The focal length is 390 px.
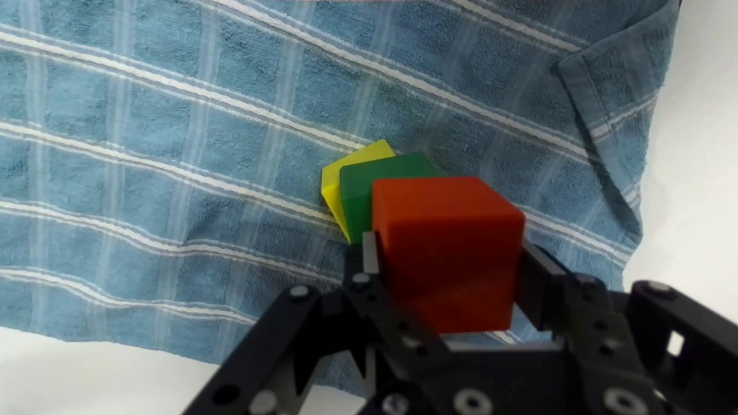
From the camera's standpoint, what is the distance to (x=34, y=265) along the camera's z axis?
297 mm

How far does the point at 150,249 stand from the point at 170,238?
0.018 m

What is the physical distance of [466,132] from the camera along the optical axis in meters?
0.266

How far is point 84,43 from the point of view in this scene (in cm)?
23.8

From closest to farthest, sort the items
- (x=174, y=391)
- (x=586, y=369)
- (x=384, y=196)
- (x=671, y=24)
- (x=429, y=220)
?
1. (x=586, y=369)
2. (x=429, y=220)
3. (x=384, y=196)
4. (x=671, y=24)
5. (x=174, y=391)

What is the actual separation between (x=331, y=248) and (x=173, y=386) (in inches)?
8.02

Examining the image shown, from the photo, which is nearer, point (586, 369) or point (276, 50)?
point (586, 369)

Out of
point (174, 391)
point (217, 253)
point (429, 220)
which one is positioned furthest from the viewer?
point (174, 391)

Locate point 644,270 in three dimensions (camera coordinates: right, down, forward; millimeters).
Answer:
(236, 53, 332)

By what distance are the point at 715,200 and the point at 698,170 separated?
0.034 meters

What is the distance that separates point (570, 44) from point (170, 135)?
266 millimetres

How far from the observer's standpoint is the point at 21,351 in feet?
1.085

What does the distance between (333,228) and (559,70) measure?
0.186 metres

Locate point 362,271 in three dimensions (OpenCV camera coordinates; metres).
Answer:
(0.000, 0.021, 0.132)

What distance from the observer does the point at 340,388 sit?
0.363 meters

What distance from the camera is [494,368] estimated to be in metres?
0.086

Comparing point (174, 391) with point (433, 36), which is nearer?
point (433, 36)

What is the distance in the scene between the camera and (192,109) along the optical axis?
0.842 feet

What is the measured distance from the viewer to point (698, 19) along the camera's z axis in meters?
0.253

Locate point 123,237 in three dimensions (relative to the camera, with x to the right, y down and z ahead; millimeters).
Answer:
(-175, 22, 288)

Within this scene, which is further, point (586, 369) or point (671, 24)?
point (671, 24)

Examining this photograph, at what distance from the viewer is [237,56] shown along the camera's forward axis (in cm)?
24.6

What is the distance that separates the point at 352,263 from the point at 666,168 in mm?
280
